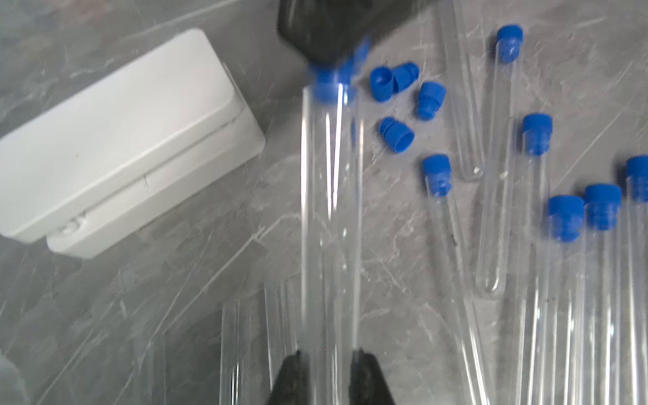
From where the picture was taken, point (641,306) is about 17.4 centimetres away.
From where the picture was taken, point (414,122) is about 22.8 centimetres away.
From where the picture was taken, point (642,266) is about 17.9 centimetres away.
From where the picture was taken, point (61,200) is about 19.5 centimetres away.
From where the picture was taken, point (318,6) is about 8.0 centimetres away.
